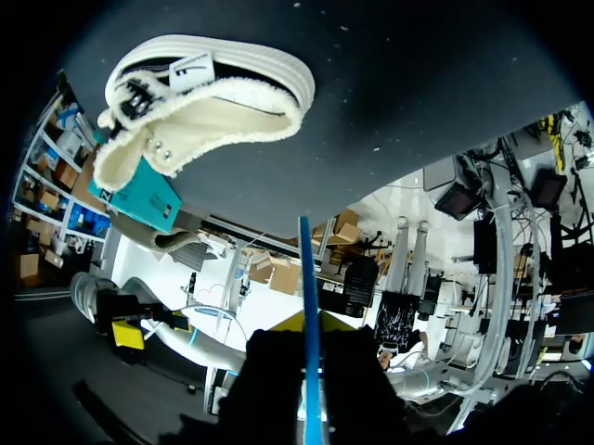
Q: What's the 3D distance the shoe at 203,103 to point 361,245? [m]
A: 2.8 m
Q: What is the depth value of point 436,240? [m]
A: 2.1 m
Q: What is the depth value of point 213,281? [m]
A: 3.1 m
